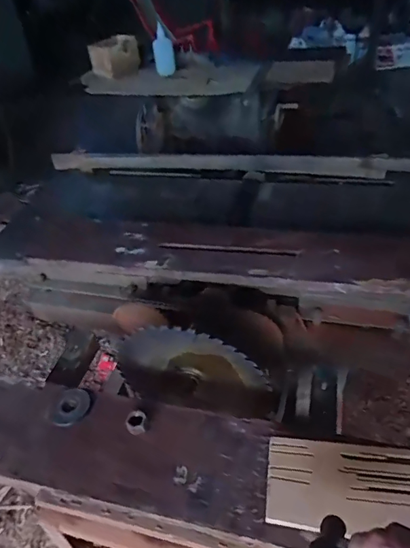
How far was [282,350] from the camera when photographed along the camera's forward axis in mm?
1013

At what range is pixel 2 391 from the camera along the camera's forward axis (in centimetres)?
84.1

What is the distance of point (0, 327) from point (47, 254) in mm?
1195

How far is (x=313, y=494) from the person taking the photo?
2.024 feet

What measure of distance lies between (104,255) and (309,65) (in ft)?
3.61

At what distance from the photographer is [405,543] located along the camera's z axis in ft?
1.37

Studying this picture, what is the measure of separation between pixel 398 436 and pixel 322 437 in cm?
104.1

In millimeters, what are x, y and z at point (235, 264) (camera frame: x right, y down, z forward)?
(73, -23, 1016)

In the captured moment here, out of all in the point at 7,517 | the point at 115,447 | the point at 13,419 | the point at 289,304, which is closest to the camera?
the point at 115,447

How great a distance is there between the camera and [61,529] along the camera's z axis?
3.213 feet

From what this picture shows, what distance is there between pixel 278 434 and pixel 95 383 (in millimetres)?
1350

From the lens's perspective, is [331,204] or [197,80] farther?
[197,80]

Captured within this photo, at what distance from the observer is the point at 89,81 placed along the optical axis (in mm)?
1869

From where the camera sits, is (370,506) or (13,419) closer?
(370,506)

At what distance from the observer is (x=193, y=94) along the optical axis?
176.2cm

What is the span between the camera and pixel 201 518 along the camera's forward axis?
24.70 inches

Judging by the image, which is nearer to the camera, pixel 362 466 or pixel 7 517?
pixel 362 466

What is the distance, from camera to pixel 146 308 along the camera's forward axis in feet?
3.32

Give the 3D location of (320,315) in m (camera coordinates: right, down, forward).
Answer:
(0.269, 0.098, 1.009)

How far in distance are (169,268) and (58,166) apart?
0.89 metres

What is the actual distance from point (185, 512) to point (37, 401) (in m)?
0.36

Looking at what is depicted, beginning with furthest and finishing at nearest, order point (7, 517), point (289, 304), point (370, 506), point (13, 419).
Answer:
point (7, 517), point (289, 304), point (13, 419), point (370, 506)

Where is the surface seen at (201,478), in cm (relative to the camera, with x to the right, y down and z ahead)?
(-0.6, 31.8, 67.1)
